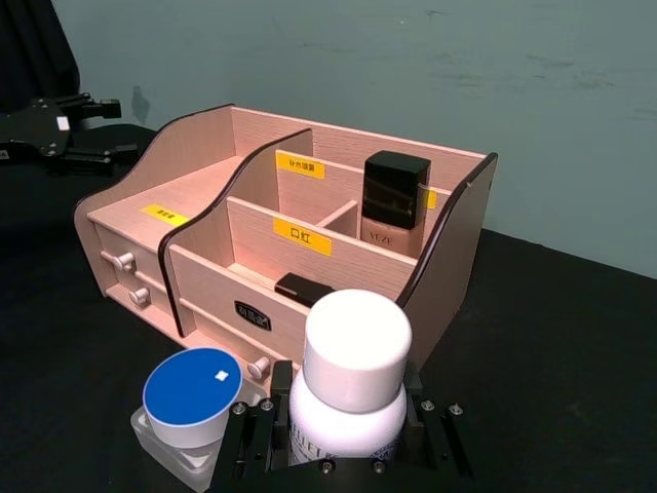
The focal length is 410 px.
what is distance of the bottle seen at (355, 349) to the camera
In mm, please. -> Approximately 119 millimetres.
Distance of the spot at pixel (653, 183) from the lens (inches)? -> Approximately 14.7 inches.
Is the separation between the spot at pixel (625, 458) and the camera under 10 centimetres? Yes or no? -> No.
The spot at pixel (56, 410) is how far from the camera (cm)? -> Approximately 27.1 centimetres.
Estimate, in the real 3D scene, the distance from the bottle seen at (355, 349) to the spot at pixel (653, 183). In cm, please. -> Approximately 40.0 centimetres.
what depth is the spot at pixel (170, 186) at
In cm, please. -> Approximately 38.0 centimetres.
